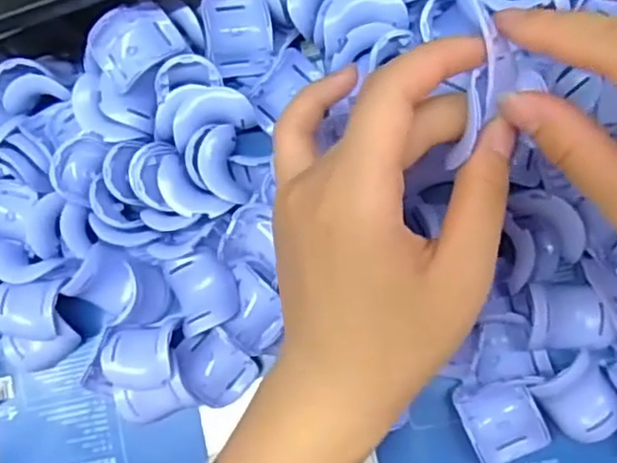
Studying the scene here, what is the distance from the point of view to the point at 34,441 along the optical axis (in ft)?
1.114

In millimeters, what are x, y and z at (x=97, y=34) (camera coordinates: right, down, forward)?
(-94, -88, 301)

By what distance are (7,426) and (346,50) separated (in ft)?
0.813

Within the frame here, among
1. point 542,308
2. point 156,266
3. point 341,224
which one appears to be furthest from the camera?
point 156,266

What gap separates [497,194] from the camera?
0.230 metres

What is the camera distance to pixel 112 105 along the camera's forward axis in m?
0.309

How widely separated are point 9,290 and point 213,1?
0.168 metres

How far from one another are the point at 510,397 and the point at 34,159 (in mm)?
240

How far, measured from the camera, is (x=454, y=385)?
0.304 metres

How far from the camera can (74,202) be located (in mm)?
314

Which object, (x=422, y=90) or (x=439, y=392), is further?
(x=439, y=392)

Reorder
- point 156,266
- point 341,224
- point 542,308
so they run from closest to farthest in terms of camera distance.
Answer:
point 341,224 → point 542,308 → point 156,266

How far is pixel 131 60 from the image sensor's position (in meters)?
0.302

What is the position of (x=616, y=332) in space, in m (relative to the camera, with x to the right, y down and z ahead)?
(0.127, 0.042, 0.288)

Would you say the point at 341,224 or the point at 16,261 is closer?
the point at 341,224

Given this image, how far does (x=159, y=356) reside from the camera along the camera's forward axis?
301 millimetres

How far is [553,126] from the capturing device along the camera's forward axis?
219 mm

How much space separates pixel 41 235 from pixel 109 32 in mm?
101

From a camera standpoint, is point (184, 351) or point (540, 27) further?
point (184, 351)

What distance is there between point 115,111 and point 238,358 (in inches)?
4.96

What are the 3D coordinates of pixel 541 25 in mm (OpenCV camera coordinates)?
(72, -64, 214)

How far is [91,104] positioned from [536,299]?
0.214 metres

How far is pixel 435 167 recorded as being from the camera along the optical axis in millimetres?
236
